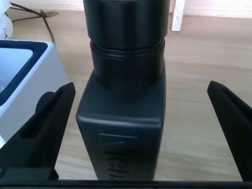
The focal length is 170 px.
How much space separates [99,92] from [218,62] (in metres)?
0.260

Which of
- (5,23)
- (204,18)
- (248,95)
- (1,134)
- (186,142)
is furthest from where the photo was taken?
(204,18)

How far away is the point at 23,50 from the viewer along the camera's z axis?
187 millimetres

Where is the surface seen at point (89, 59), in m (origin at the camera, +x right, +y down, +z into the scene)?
(-0.063, -0.060, 0.300)

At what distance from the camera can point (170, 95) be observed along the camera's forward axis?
22.4 cm

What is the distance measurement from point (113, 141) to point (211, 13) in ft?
1.480

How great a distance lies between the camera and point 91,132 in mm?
67

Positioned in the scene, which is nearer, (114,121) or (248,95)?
(114,121)

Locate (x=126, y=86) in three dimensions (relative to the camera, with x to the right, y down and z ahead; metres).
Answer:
(0.000, -0.003, 0.068)

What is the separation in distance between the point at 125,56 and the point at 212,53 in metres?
0.279

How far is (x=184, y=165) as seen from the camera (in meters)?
0.156

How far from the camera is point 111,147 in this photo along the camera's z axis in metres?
0.072

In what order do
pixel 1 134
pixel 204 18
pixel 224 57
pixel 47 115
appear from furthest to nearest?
pixel 204 18 > pixel 224 57 > pixel 1 134 > pixel 47 115

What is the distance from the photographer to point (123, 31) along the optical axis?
55 millimetres

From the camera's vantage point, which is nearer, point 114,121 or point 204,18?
point 114,121

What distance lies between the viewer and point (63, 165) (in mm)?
166

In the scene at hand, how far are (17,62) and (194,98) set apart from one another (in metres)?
0.205

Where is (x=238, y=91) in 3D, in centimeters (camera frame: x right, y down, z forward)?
(14.8, -0.4, 22.2)

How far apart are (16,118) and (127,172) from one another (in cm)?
11.2

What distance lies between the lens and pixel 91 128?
0.066 meters

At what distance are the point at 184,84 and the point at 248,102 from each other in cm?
8.0

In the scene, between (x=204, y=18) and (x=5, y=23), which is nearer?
(x=5, y=23)

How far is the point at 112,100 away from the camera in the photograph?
67 millimetres
